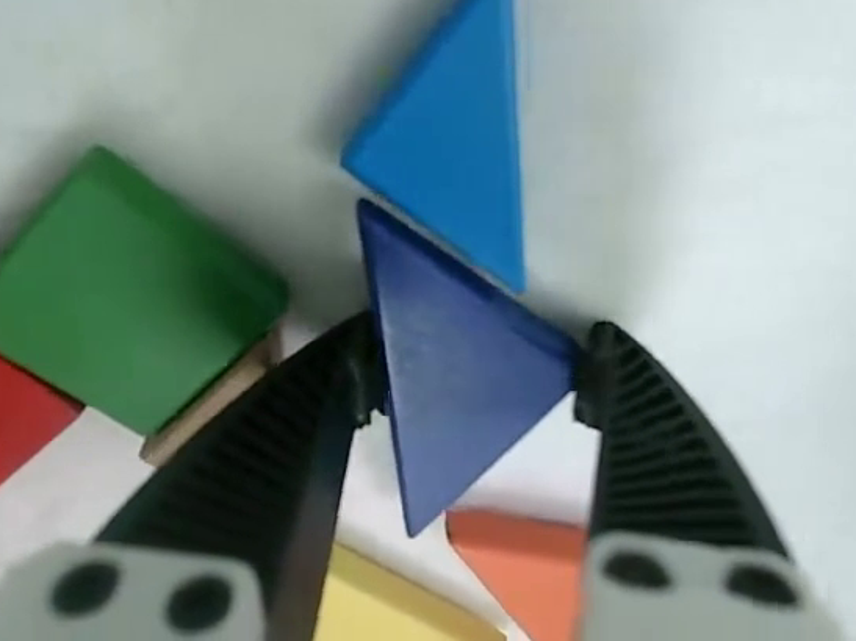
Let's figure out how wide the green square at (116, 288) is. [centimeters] About 3.5 cm
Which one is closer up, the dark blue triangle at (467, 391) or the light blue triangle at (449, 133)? The light blue triangle
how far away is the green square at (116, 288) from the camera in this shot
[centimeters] About 10.4 cm
